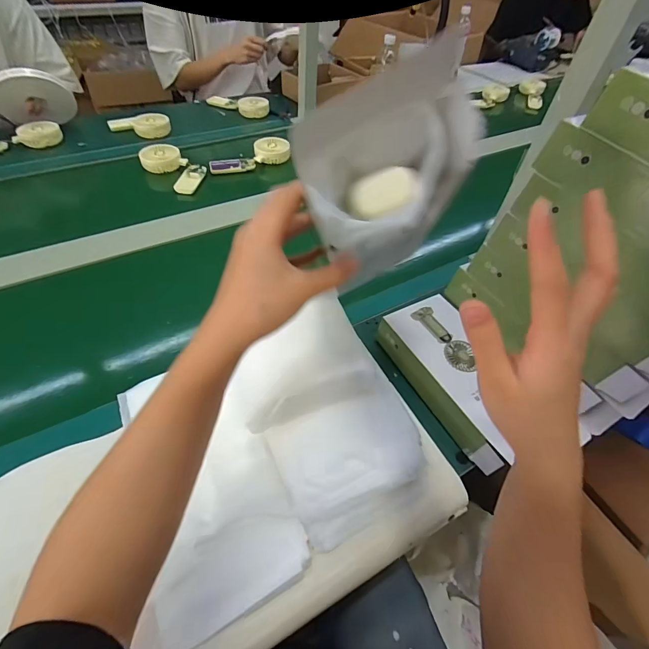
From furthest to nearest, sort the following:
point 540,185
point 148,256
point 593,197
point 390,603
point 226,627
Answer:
1. point 148,256
2. point 390,603
3. point 540,185
4. point 226,627
5. point 593,197

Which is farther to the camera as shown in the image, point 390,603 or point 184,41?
point 184,41

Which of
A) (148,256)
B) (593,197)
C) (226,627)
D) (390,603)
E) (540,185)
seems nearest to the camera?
(593,197)

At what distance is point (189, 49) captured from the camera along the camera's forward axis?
117.5 centimetres

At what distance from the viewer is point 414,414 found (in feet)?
1.506

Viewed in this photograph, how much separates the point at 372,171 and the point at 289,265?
0.272 feet

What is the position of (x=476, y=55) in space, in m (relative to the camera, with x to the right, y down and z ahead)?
(0.661, -1.169, 1.542)

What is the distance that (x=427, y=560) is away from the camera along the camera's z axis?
783 mm

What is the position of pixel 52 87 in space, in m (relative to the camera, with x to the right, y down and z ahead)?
(-0.657, -0.573, 0.857)

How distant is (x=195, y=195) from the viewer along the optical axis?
787 millimetres

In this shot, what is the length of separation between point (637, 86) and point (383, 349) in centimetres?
36.9

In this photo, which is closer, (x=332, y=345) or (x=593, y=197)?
(x=593, y=197)

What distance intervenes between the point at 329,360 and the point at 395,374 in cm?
13.7

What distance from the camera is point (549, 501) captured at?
226 mm

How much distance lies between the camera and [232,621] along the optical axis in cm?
31.8

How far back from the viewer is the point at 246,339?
23.9 cm

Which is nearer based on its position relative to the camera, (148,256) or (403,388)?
(403,388)

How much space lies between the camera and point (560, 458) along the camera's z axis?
217mm

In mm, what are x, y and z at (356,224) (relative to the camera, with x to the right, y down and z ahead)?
(21, -65, 228)

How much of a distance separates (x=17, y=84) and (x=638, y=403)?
1.292 metres

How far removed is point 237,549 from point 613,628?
0.905 metres

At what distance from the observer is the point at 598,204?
0.199m

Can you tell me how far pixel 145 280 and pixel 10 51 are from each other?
677 millimetres
